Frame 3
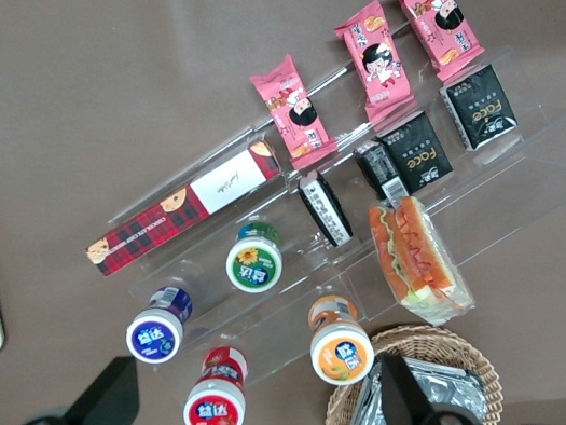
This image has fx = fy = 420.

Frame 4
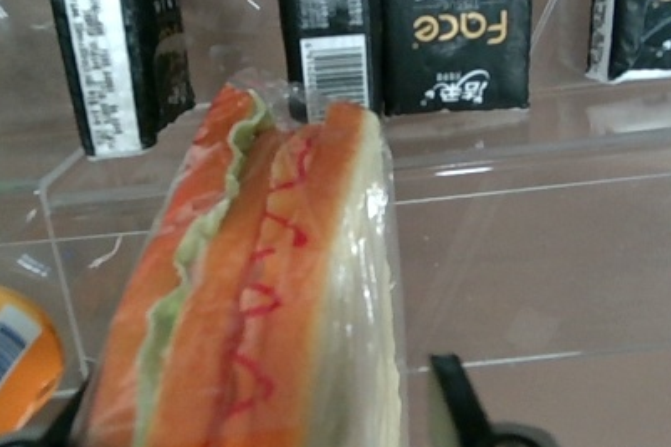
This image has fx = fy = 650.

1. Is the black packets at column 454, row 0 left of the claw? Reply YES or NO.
NO
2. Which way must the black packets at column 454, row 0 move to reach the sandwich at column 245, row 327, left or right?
left
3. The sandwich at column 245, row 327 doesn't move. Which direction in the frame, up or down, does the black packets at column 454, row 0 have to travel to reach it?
down
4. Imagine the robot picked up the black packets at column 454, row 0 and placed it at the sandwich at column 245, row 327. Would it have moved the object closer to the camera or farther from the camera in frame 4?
closer
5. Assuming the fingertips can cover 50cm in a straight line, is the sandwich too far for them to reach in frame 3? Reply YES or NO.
NO
